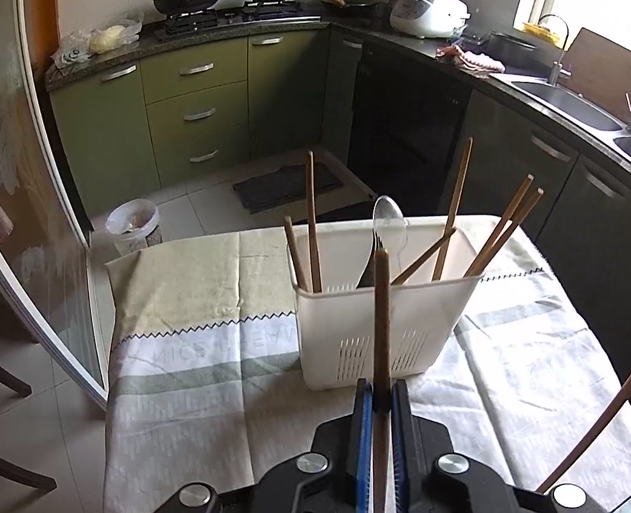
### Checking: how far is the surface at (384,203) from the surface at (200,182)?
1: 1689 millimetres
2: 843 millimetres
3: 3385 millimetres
1: 1689 millimetres

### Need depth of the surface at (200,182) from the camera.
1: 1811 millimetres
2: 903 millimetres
1: 1811 millimetres

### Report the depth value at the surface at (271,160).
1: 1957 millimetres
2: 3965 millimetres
1: 1957 millimetres

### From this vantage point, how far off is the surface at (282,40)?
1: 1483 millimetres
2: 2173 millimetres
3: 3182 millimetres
1: 1483 millimetres

